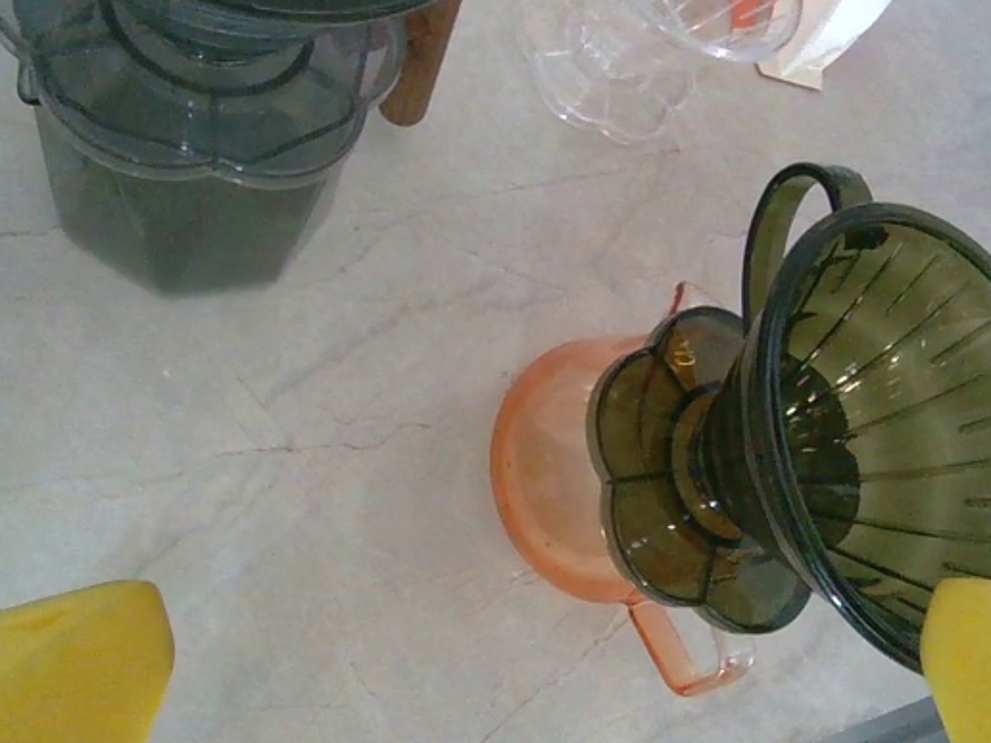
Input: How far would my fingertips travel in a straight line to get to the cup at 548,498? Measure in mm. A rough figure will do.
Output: ~204 millimetres.
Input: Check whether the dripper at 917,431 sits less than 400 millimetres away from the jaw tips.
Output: Yes.
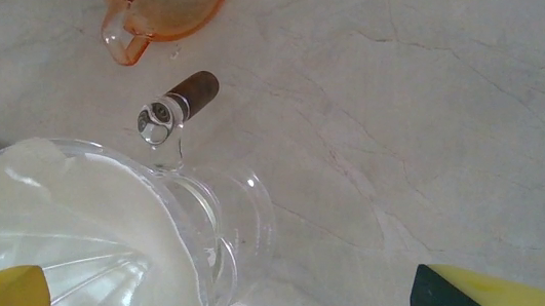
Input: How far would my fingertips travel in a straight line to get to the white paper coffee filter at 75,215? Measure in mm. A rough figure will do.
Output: ~60 millimetres.
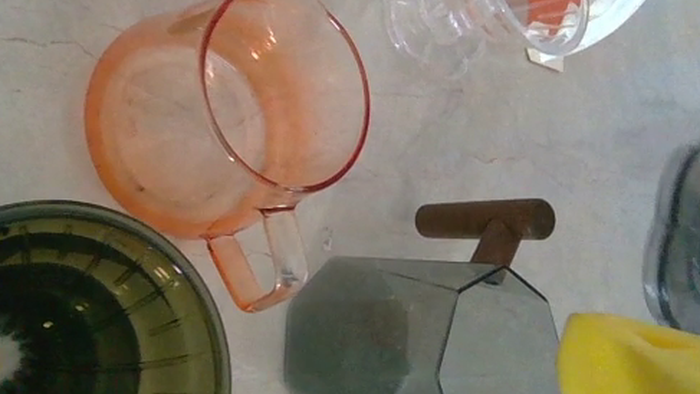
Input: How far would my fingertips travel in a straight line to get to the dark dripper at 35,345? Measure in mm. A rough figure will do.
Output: ~142 millimetres.
